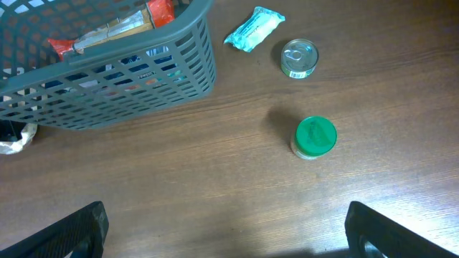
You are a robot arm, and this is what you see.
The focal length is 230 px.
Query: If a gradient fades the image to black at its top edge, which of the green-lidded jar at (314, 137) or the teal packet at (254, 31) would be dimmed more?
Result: The teal packet
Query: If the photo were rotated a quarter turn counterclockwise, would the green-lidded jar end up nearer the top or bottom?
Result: Top
